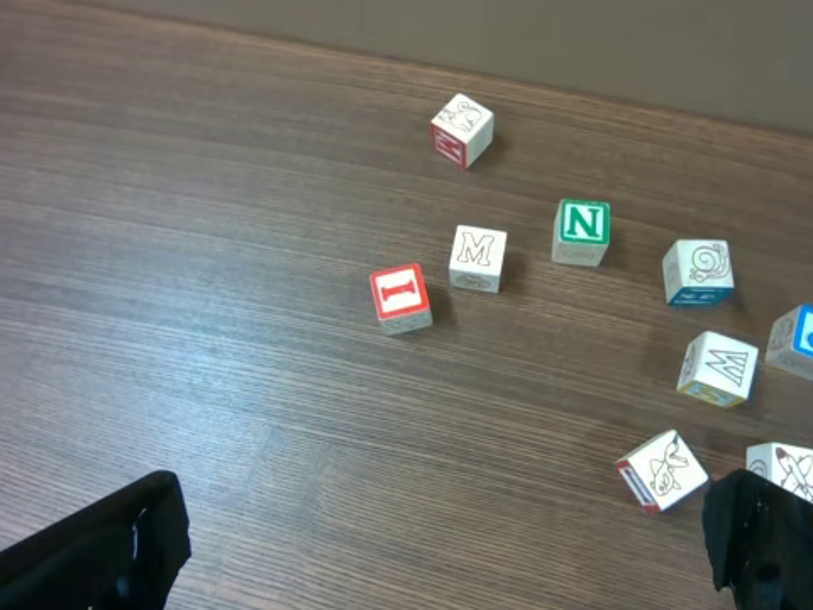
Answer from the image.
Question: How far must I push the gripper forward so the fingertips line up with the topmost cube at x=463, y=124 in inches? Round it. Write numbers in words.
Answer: twelve inches

